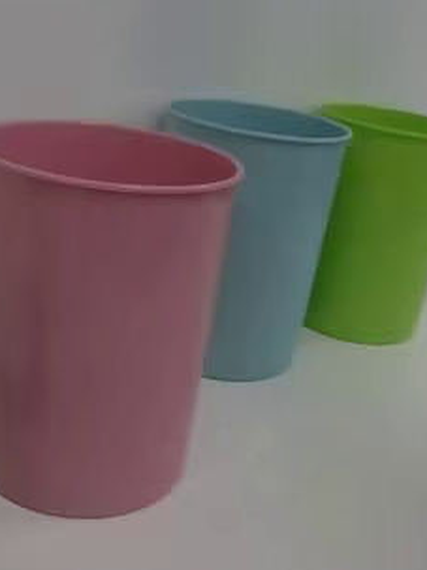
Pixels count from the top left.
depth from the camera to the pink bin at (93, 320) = 41.9 centimetres
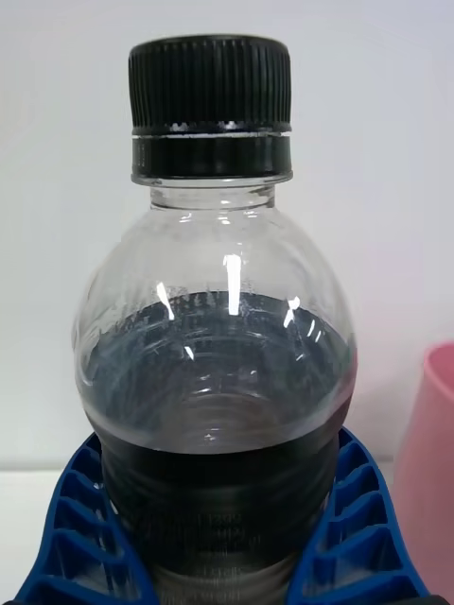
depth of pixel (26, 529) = 35.7 centimetres
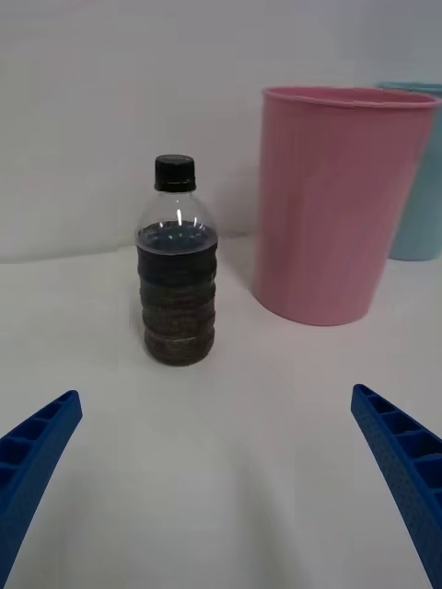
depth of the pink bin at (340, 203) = 32.8 centimetres
